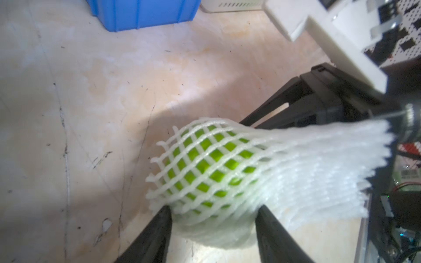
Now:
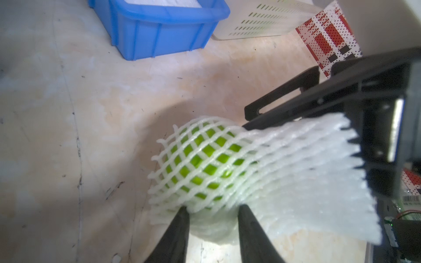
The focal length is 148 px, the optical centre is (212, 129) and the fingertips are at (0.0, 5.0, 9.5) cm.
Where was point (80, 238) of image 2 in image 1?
[68, 203]
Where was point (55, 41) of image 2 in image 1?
[29, 10]
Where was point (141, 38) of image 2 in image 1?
[123, 7]
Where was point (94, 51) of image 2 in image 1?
[73, 21]
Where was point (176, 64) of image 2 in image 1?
[163, 36]
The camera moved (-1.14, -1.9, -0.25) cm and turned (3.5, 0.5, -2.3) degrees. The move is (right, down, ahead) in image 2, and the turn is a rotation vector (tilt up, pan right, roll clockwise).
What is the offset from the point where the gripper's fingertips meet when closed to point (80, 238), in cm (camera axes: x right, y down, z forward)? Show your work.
Match in image 1: (68, 203)
Lens distortion: small
Without the rotation = (68, 203) rotated by (-3.5, -0.5, 2.3) degrees = (58, 209)
Shift in y = 209 − 238 = -29 px
Pixels from centre = 209 − 129 = 80 px
Depth = (focal length × move down − pixels from centre × move ahead) / shift = (148 × (-1.9) − 80 × (-0.25)) / (-29) = (-281.2 − (-20)) / (-29) = -261.2 / (-29) = 9.0 cm
Right of the camera ≈ -8.1 cm
Down from the camera ≈ 6.2 cm
Offset = (right, down, depth) − fingertips = (-8.1, 6.2, 9.0) − (0.0, 5.0, 9.5) = (-8.1, 1.2, -0.5) cm
Between the fingers? no
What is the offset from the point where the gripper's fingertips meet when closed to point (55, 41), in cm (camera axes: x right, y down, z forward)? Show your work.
Match in image 1: (29, 10)
Lens distortion: small
Without the rotation = (29, 10) rotated by (-3.5, -0.5, 2.3) degrees = (39, 16)
Shift in y = 16 − 41 = -25 px
Pixels from centre = 16 − 129 = -113 px
Depth = (focal length × move down − pixels from centre × move ahead) / shift = (148 × (-1.9) − (-113) × (-0.25)) / (-25) = (-281.2 − 28.25) / (-25) = -309.45 / (-25) = 12.4 cm
Right of the camera ≈ -13.2 cm
Down from the camera ≈ -6.9 cm
Offset = (right, down, depth) − fingertips = (-13.2, -6.9, 12.4) − (0.0, 5.0, 9.5) = (-13.2, -11.9, 2.9) cm
Between the fingers? no
